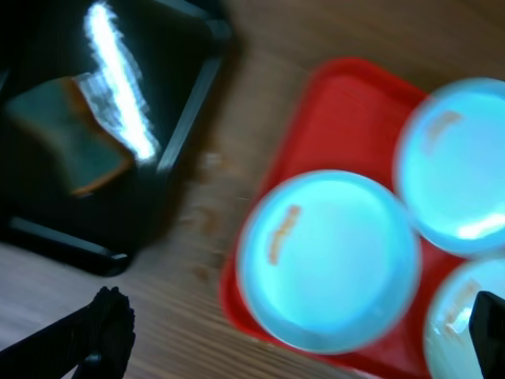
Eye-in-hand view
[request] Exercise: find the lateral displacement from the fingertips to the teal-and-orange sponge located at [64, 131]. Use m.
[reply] 0.220 m left
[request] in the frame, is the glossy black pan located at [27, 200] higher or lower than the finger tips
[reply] Higher
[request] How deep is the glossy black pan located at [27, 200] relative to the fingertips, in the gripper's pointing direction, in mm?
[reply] About 205 mm
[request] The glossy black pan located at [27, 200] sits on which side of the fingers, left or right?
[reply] Left
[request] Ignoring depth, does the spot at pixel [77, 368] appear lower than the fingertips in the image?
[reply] Yes
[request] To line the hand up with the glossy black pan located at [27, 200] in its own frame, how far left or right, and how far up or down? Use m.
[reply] 0.253 m left, 0.074 m down
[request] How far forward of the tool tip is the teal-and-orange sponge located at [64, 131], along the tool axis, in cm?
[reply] About 23.5 cm
